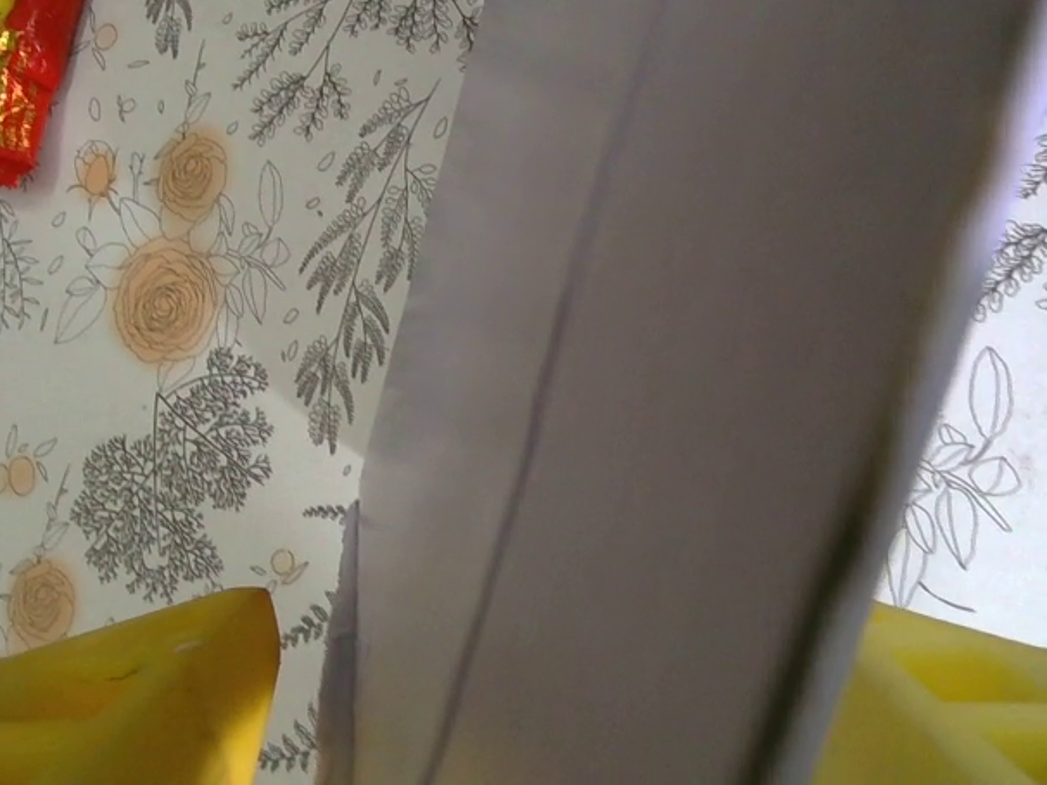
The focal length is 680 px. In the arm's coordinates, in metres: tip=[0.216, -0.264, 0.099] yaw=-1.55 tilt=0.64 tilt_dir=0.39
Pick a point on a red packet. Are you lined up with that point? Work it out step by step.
Red packet: pixel (2, 59)
Going straight down, the gripper lands at: (597, 547)
Error right in the picture: about -0.185 m
Error up in the picture: about 0.155 m
Picture right, in the arm's axes = (cos(yaw), sin(yaw)) = (cos(-1.55), sin(-1.55)) = (0.021, -1.000)
Picture up, in the arm's axes = (-sin(yaw), cos(yaw)) = (1.000, 0.021)
Move = error right * picture right + error up * picture up = -0.185 * (0.021, -1.000) + 0.155 * (1.000, 0.021) = (0.151, 0.188) m
New position = tip + move = (0.216, -0.264) + (0.151, 0.188) = (0.367, -0.076) m
Distance to move = sqrt(0.151^2 + 0.188^2) = 0.241 m
Lined up (within 0.02 m)? 0.241 >= 0.02, so no
